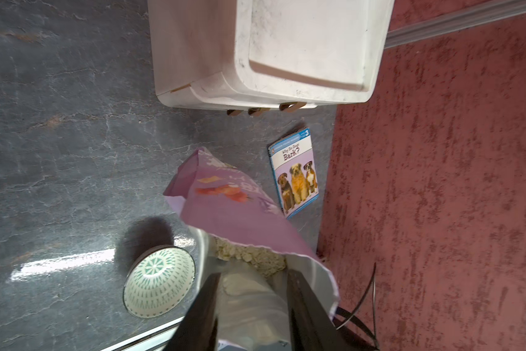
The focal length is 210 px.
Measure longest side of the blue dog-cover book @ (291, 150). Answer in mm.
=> 226 mm
